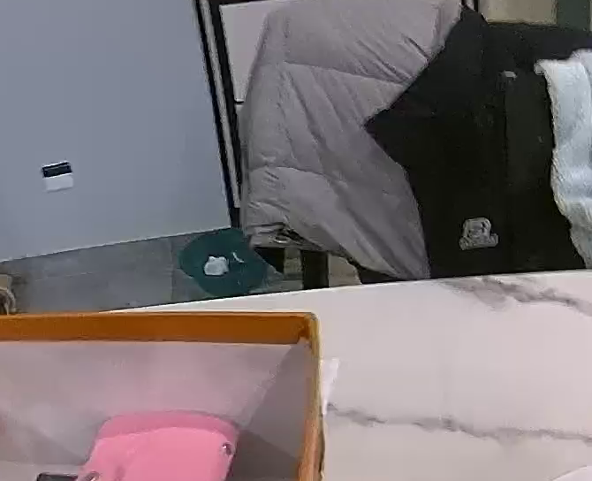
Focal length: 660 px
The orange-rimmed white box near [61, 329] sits 12 in from the camera.
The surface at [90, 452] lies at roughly 14 in from the camera.
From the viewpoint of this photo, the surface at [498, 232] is 28 in away.
